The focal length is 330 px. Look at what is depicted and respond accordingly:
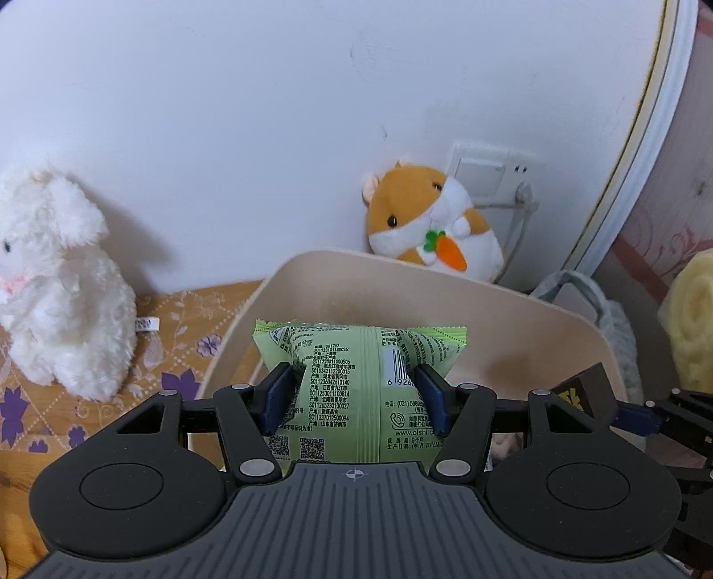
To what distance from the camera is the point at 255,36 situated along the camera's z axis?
204 millimetres

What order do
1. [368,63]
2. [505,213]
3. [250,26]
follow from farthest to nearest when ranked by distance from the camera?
[505,213] → [368,63] → [250,26]

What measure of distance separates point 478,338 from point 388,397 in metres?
0.200

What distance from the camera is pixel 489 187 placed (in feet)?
1.365

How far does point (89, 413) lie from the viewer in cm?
24.7

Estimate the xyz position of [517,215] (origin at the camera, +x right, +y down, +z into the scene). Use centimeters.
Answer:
(24.5, -12.9, 46.3)

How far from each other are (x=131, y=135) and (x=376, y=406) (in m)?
0.293

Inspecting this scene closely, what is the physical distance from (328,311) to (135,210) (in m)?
0.227

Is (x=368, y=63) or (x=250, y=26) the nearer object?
(x=250, y=26)

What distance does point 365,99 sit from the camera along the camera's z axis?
0.971 feet

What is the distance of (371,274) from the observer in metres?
0.273

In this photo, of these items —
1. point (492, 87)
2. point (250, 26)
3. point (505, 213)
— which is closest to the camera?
point (250, 26)

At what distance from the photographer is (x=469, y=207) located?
337 mm

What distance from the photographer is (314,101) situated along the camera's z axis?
0.911 ft

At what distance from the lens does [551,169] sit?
429mm

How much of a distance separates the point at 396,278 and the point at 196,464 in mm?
228

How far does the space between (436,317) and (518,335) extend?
0.079 meters

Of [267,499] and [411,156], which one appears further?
[411,156]

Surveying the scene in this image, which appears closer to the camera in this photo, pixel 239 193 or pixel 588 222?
pixel 239 193

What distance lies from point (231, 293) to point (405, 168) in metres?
0.249

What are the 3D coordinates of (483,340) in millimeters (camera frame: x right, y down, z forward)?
(114, 37, 289)

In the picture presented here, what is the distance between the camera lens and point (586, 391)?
0.135 m

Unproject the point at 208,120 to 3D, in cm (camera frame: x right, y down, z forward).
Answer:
(-13.4, -15.9, 24.5)
